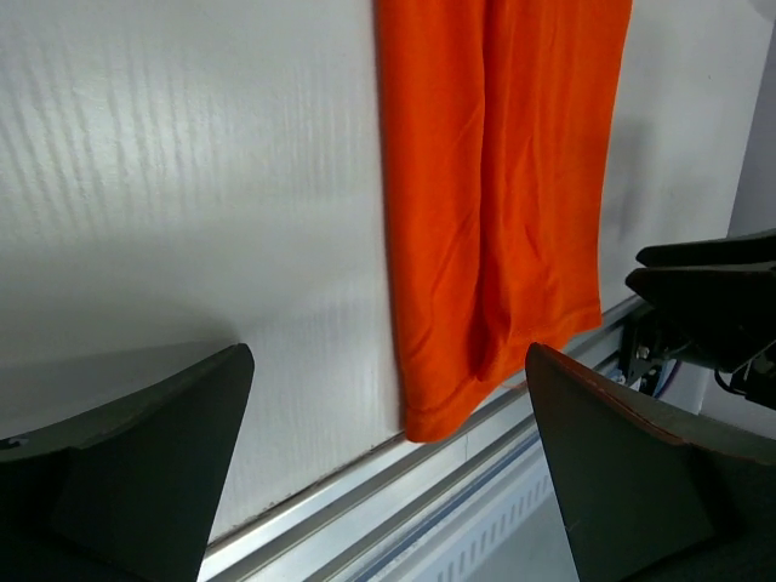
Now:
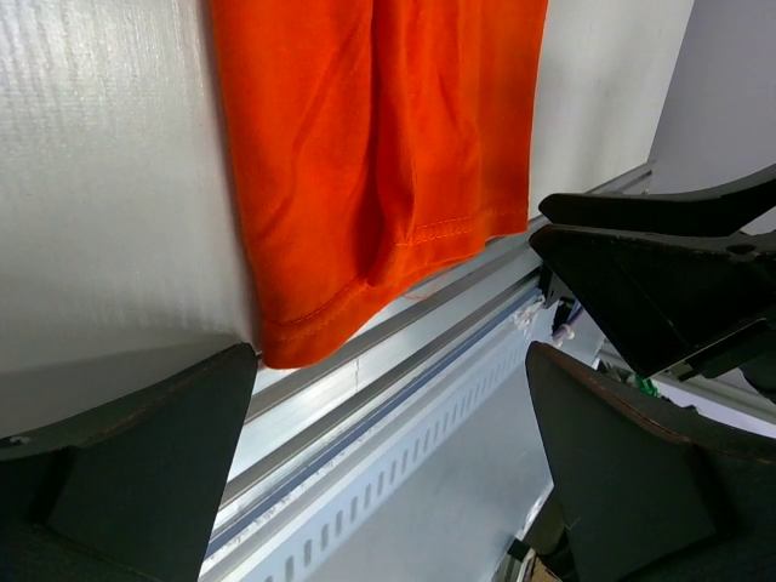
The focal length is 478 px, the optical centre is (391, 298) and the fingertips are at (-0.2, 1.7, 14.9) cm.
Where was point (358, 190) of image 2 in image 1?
[469, 314]
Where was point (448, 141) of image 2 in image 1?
[533, 269]
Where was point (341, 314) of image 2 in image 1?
[459, 402]
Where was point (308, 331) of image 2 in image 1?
[439, 415]
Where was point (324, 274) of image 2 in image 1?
[449, 375]
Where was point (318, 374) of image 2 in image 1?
[439, 446]
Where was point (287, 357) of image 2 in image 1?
[425, 434]
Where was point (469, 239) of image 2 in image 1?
[553, 340]
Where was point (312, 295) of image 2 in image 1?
[441, 390]
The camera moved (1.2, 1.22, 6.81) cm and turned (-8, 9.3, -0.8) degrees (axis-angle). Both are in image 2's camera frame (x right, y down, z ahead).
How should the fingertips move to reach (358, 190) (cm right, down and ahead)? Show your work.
Same point in image 1: (469, 314)
Lens distortion: small
Without the rotation = (469, 314) rotated by (8, -9.3, 0.8) degrees = (391, 248)
Parallax in y = 248 - 190 = 58 px
Pixels from centre = 248 - 298 = -50 px
Depth = (focal length × move down - pixels from centre × move ahead) / parallax = (478 × 1.22 - (-50) × 6.81) / 58 = (583.16 - (-340.5)) / 58 = 923.66 / 58 = 15.9 cm
Right of the camera = (x - centre x) × depth / focal length = (358 - 391) × 15.9 / 478 = -1.1 cm
Down from the camera = (y - centre y) × depth / focal length = (190 - 298) × 15.9 / 478 = -3.6 cm
Offset = (right, down, depth) - fingertips = (-1.1, -3.6, 15.9) - (-0.2, 1.7, 14.9) = (-0.9, -5.3, 1.0) cm
Between the fingers? no
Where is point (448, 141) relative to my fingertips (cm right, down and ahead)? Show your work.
Same point in image 1: (533, 269)
Lens distortion: small
Without the rotation = (533, 269) rotated by (8, -9.3, 0.8) degrees = (454, 204)
Parallax in y = 204 - 141 = 63 px
Pixels from centre = 204 - 298 = -94 px
Depth = (focal length × move down - pixels from centre × move ahead) / parallax = (478 × 1.22 - (-94) × 6.81) / 63 = (583.16 - (-640.14)) / 63 = 1223.3 / 63 = 19.4 cm
Right of the camera = (x - centre x) × depth / focal length = (448 - 391) × 19.4 / 478 = 2.3 cm
Down from the camera = (y - centre y) × depth / focal length = (141 - 298) × 19.4 / 478 = -6.4 cm
Offset = (right, down, depth) - fingertips = (2.3, -6.4, 19.4) - (-0.2, 1.7, 14.9) = (2.5, -8.1, 4.5) cm
Between the fingers? no
